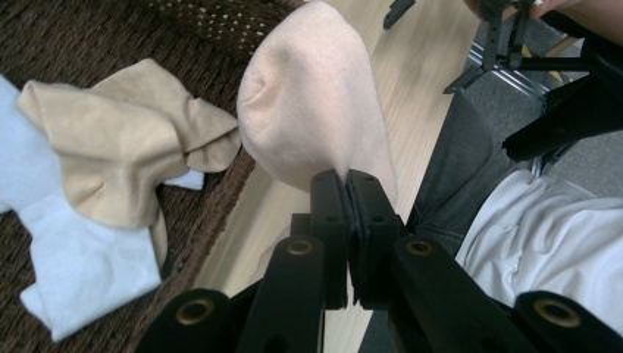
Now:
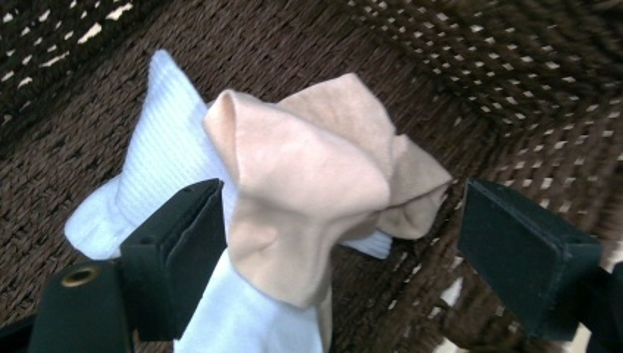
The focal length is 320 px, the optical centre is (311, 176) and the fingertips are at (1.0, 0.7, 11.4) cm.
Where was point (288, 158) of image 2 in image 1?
[91, 123]
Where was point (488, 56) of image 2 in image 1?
[242, 34]
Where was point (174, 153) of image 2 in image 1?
[5, 134]
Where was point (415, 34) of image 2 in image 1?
[198, 24]
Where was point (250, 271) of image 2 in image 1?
[88, 210]
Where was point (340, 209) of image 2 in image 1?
[140, 153]
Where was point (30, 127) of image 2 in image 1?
out of view
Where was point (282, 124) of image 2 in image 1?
[81, 100]
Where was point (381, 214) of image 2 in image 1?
[188, 156]
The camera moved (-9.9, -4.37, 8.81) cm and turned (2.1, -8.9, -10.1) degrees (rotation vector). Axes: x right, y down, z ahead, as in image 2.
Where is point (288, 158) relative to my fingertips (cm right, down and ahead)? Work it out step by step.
Match in image 1: (91, 123)
Lens distortion: small
Without the rotation = (91, 123) rotated by (-2.1, 8.9, 10.1) degrees = (169, 109)
Shift in x = 169 − 288 = -119 px
Pixels from centre = 169 − 311 = -142 px
Depth = (focal length × move right − pixels from centre × move ahead) / shift = (320 × (-9.9) − (-142) × 8.81) / (-119) = (-3168 − (-1251.02)) / (-119) = -1916.98 / (-119) = 16.1 cm
Right of the camera = (x − centre x) × depth / focal length = (288 − 311) × 16.1 / 320 = -1.2 cm
Down from the camera = (y − centre y) × depth / focal length = (158 − 176) × 16.1 / 320 = -0.9 cm
From the fingertips = (right, down, depth) − fingertips = (-1.2, -0.9, 16.1) − (1.0, 0.7, 11.4) = (-2.2, -1.6, 4.7) cm
If I closed now, would that point be between the fingertips? no
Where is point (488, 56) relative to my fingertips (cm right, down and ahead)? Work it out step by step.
Match in image 1: (242, 34)
Lens distortion: small
Without the rotation = (242, 34) rotated by (-2.1, 8.9, 10.1) degrees = (317, 45)
Shift in x = 317 − 488 = -171 px
Pixels from centre = 317 − 311 = 6 px
Depth = (focal length × move right − pixels from centre × move ahead) / shift = (320 × (-9.9) − 6 × 8.81) / (-171) = (-3168 − 52.86) / (-171) = -3220.86 / (-171) = 18.8 cm
Right of the camera = (x − centre x) × depth / focal length = (488 − 311) × 18.8 / 320 = 10.4 cm
Down from the camera = (y − centre y) × depth / focal length = (56 − 176) × 18.8 / 320 = -7.0 cm
From the fingertips = (right, down, depth) − fingertips = (10.4, -7.0, 18.8) − (1.0, 0.7, 11.4) = (9.4, -7.7, 7.4) cm
If I closed now, would that point be between the fingertips? no
